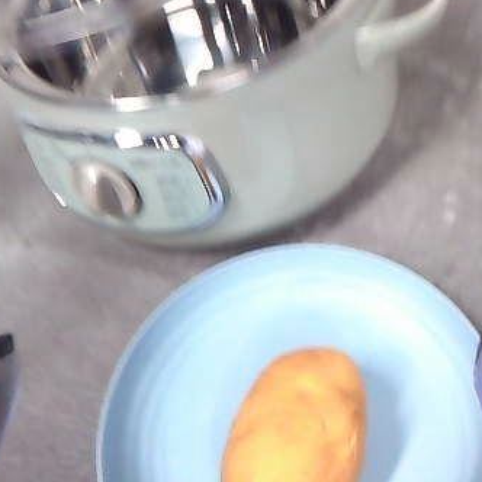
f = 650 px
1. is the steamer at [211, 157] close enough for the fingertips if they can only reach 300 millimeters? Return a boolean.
True
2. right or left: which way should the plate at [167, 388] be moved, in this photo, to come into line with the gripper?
Right.
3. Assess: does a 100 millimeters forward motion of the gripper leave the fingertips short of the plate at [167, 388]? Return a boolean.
True
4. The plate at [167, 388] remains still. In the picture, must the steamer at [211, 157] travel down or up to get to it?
Down.
